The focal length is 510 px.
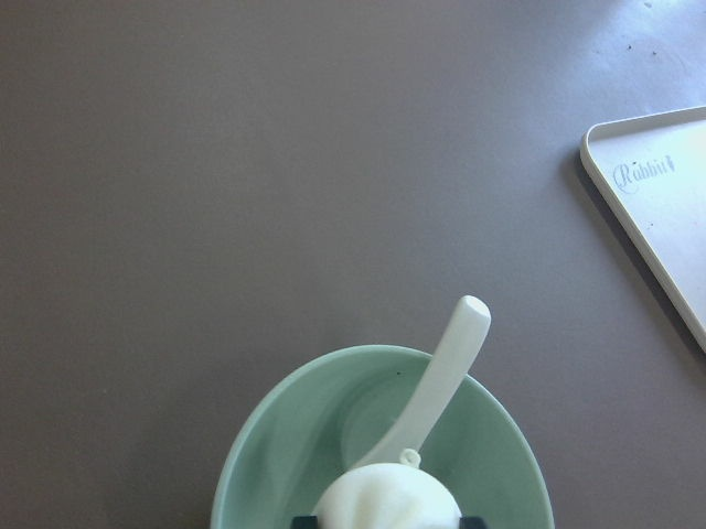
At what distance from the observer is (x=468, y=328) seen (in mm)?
217

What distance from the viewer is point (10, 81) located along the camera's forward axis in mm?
275

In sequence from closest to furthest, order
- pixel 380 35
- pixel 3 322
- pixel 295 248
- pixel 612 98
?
pixel 3 322, pixel 295 248, pixel 380 35, pixel 612 98

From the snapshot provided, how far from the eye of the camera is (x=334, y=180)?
1.044 feet

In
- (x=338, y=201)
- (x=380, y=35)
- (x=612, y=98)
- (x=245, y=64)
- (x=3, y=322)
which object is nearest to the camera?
(x=3, y=322)

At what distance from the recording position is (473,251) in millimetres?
330

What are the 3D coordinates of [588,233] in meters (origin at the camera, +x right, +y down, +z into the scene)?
(0.172, -0.025, 0.375)

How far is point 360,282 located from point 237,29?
197mm

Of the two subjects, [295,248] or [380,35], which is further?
[380,35]

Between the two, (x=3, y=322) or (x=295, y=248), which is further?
(x=295, y=248)

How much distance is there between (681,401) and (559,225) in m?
0.139

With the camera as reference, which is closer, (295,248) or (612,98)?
(295,248)

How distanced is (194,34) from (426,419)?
27.9cm

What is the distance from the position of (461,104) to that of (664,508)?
0.975 feet

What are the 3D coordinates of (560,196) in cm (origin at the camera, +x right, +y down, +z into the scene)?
(15.5, -5.3, 38.2)

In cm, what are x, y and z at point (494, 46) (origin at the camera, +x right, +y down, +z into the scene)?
(12.1, -19.0, 44.0)

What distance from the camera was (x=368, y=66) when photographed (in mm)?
375

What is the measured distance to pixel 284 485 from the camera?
22.4cm

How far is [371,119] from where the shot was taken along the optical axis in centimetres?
35.2

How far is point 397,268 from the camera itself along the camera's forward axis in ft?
0.998

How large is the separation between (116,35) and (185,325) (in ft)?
0.629

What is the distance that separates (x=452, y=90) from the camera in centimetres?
39.5

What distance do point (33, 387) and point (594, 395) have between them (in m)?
0.298
